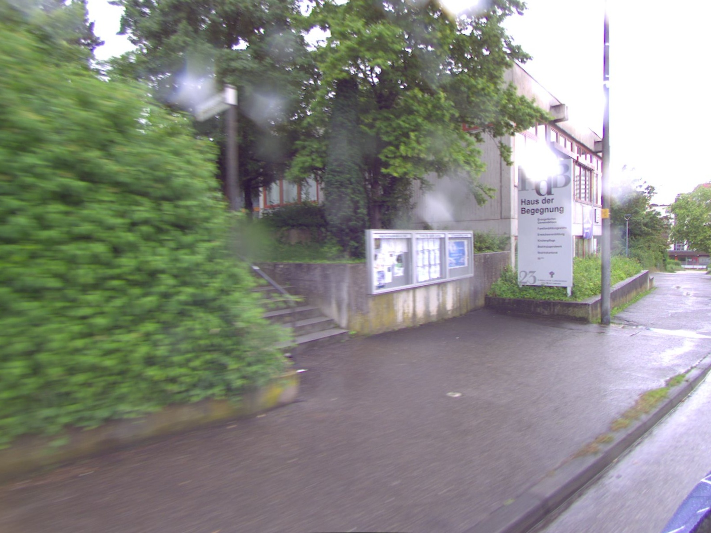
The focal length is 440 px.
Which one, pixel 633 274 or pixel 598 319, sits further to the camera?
pixel 633 274

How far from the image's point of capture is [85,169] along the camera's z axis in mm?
3238

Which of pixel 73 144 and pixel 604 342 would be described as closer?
pixel 73 144

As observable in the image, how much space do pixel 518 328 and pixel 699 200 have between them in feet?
244

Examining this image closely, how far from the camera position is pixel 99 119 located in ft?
11.4

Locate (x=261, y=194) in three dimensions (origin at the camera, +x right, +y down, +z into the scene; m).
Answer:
(-3.45, -2.56, 16.30)

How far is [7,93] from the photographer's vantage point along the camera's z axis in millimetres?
2970

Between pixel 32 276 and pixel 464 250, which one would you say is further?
pixel 464 250

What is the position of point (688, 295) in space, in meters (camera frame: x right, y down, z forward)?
(12.40, 1.04, 16.24)

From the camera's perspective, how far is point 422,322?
29.2 ft

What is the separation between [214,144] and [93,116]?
111cm

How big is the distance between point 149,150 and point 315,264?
437 centimetres

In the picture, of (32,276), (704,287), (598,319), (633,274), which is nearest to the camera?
(32,276)

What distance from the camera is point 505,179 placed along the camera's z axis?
1299 cm

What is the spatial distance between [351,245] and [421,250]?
5.16 feet

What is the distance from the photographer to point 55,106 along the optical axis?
315 cm

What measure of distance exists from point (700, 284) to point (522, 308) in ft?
51.8

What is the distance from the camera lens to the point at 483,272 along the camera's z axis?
11.3 metres

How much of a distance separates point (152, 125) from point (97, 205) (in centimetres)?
85

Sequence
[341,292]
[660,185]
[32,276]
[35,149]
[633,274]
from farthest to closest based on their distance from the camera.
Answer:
[660,185]
[633,274]
[341,292]
[35,149]
[32,276]

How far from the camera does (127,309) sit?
10.5 feet

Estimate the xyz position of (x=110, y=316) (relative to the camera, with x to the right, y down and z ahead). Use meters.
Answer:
(-1.72, 0.33, 3.12)

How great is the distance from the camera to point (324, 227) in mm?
8754
